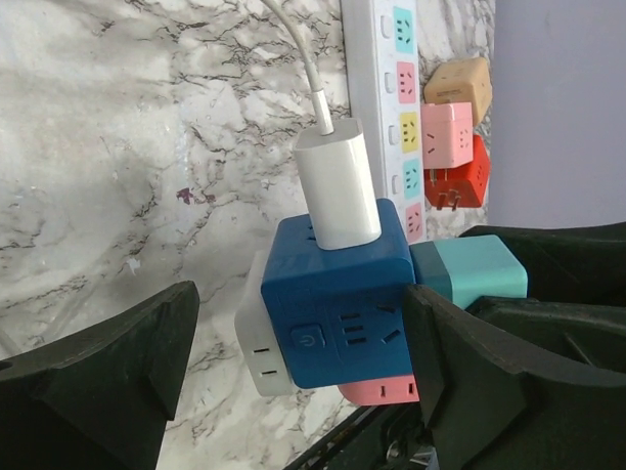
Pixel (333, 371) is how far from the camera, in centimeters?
16.2 centimeters

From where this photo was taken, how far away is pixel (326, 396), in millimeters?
340 millimeters

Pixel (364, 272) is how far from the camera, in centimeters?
14.2 centimeters

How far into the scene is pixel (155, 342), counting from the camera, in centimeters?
11.4 centimeters

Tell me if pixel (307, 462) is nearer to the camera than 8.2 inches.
no

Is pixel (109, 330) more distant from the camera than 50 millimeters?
yes

